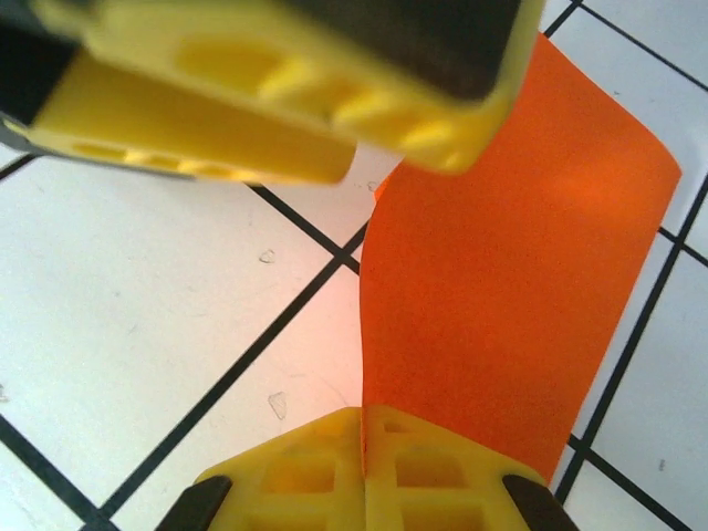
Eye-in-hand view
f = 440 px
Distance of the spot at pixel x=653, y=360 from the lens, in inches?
Approximately 6 in
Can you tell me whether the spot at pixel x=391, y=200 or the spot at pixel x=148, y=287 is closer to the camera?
The spot at pixel x=148, y=287
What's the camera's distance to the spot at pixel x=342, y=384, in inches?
Approximately 5 in
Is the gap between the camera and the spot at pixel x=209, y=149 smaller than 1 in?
Nope
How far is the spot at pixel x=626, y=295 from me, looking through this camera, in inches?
Approximately 6 in
